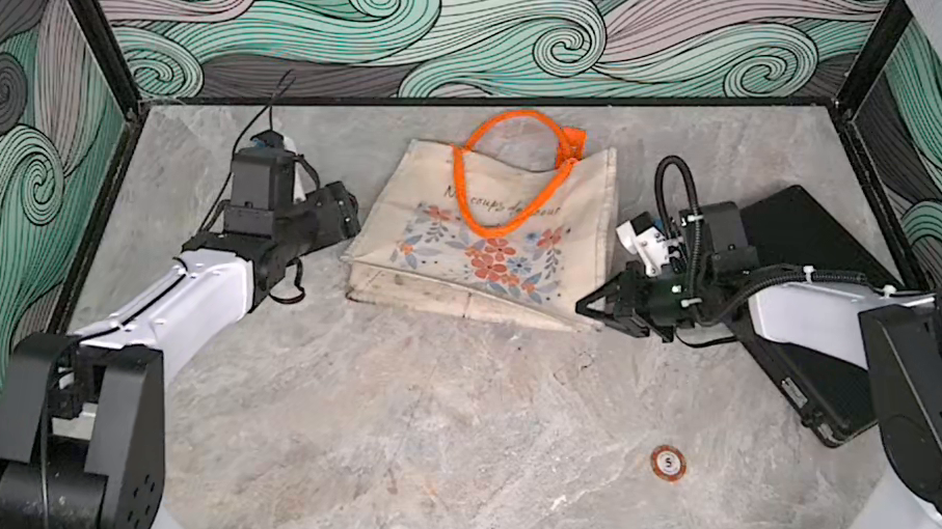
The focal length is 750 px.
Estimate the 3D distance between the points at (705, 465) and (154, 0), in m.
0.99
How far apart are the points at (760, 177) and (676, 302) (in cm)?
40.6
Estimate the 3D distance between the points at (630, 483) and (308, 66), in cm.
78.7
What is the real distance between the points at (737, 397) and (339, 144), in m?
0.68
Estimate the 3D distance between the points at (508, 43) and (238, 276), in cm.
69.2
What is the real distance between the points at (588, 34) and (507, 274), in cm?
43.1
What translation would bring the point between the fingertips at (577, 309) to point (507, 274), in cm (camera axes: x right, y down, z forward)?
-8.4, -3.6, 4.9
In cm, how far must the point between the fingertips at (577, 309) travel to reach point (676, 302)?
14.3
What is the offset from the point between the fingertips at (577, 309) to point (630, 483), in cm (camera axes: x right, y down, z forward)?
4.5, 17.9, -8.6
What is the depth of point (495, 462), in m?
0.86
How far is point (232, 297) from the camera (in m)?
0.63
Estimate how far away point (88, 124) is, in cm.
116.0
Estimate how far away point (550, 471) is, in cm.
86.1
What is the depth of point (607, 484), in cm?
84.9
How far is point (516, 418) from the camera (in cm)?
90.3
